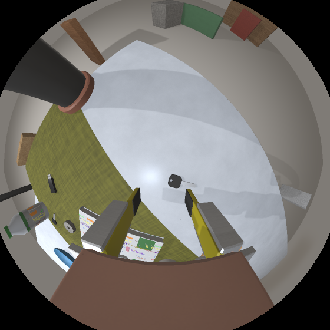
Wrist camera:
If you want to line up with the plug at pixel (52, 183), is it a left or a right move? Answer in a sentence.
Horizontally, the plug at pixel (52, 183) is offset from the gripper to the left.
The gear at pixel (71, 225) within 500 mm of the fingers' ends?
Yes
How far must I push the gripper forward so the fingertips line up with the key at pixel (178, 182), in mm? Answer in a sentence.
Depth-wise, along the approach, the key at pixel (178, 182) lies in front of the fingers by 21 mm.
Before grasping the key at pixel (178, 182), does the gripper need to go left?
No
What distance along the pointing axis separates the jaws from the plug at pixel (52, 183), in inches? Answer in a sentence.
The fingertips would draw level with the plug at pixel (52, 183) after a forward move of 0.6 in.
